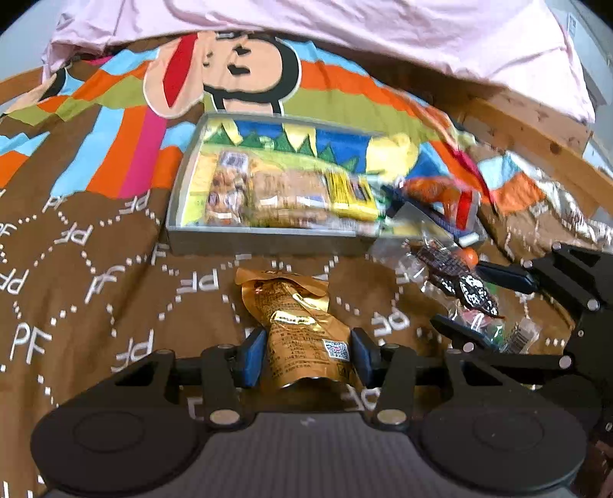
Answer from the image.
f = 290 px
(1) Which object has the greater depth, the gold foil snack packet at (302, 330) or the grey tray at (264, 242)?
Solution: The grey tray, by depth.
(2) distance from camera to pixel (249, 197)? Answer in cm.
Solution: I'd say 26.4 cm.
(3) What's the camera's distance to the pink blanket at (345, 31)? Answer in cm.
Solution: That's 45.9 cm.
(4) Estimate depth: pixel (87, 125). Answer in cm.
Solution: 27.4 cm from the camera.
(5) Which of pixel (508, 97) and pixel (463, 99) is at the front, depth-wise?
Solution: Pixel (508, 97), it seems.
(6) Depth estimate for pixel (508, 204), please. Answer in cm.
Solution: Pixel (508, 204) sits about 38.4 cm away.
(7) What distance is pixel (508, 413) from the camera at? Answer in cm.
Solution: Depth: 4.8 cm.
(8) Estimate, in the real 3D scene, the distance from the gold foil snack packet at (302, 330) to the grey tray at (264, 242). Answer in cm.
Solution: approx 12.1 cm
